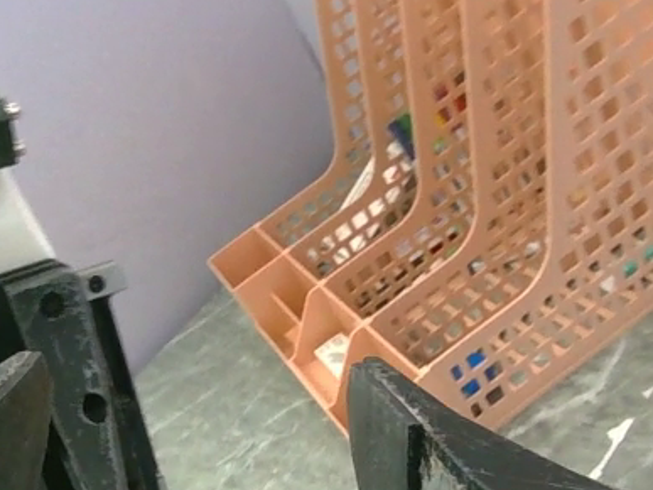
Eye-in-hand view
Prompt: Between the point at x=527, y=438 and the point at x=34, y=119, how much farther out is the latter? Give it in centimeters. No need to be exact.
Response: ~19 cm

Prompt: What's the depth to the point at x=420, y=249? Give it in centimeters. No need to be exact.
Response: ~67 cm

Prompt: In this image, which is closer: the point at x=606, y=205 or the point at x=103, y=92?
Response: the point at x=606, y=205

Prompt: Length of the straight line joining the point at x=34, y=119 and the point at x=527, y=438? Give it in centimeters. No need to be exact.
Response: ~55 cm

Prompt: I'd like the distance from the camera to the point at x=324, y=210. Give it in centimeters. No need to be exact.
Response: ~78 cm

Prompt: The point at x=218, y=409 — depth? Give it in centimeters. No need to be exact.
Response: ~71 cm

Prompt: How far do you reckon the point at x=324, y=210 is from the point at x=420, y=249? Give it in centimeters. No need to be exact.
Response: ~14 cm

